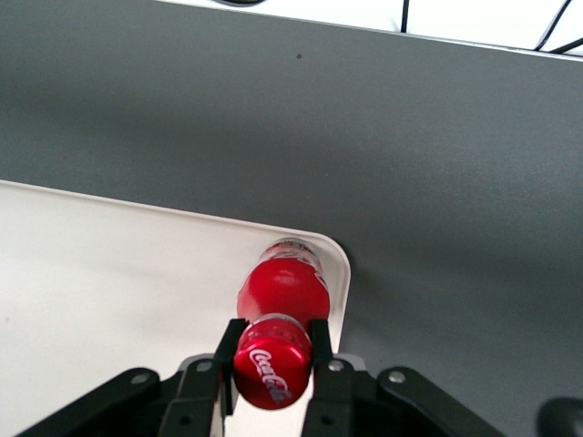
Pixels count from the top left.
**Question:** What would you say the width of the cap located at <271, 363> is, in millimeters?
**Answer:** 26

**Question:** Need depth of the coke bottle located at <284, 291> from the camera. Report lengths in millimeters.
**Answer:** 164

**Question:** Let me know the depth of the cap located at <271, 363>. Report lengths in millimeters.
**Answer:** 118

